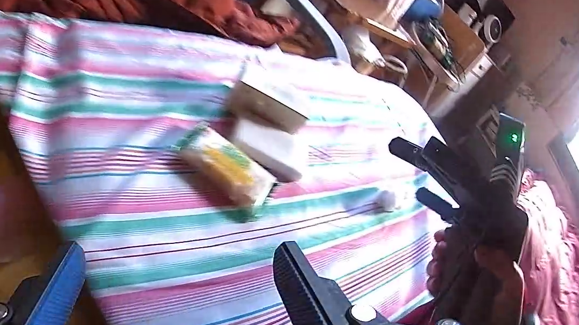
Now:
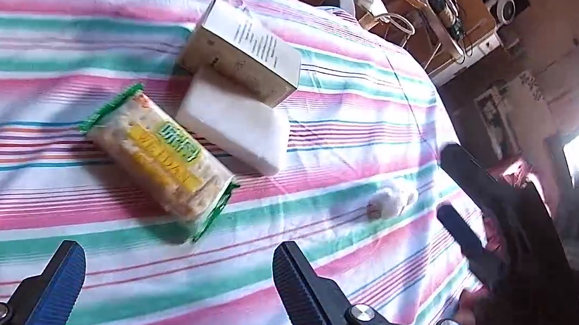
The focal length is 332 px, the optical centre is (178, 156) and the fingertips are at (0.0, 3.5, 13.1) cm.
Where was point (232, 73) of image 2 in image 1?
[263, 113]
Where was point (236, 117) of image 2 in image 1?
[269, 143]
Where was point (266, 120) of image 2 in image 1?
[290, 144]
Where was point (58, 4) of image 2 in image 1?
[136, 68]
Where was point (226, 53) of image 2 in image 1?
[258, 99]
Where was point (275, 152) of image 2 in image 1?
[299, 166]
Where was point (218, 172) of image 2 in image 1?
[264, 176]
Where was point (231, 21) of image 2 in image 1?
[259, 76]
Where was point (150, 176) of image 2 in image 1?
[222, 178]
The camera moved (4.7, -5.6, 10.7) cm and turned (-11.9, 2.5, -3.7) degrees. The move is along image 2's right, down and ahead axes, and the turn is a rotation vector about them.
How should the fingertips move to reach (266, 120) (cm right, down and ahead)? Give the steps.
In image 1: (290, 144)
Lens distortion: small
With the camera's turn undone = (290, 144) rotated by (11.9, -2.5, 3.7) degrees = (280, 81)
Parallax in y = 81 - 120 = -39 px
Pixels from centre = 81 - 156 = -75 px
Depth = (focal length × move down - pixels from centre × move ahead) / parallax = (332 × (-5.6) - (-75) × 10.7) / (-39) = (-1859.2 - (-802.5)) / (-39) = -1056.7 / (-39) = 27.1 cm
Right of the camera ≈ 7.4 cm
Down from the camera ≈ -3.1 cm
Offset = (right, down, depth) - fingertips = (7.4, -3.1, 27.1) - (0.0, 3.5, 13.1) = (7.4, -6.6, 14.0) cm
Between the fingers? no
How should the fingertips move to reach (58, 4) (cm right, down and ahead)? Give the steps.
In image 1: (136, 68)
Lens distortion: too large to triangulate
Estimated depth ≈ 25.8 cm
Right of the camera ≈ -10.6 cm
Down from the camera ≈ -13.5 cm
Offset = (right, down, depth) - fingertips = (-10.6, -13.5, 25.8) - (0.0, 3.5, 13.1) = (-10.6, -17.0, 12.7) cm
Between the fingers? no
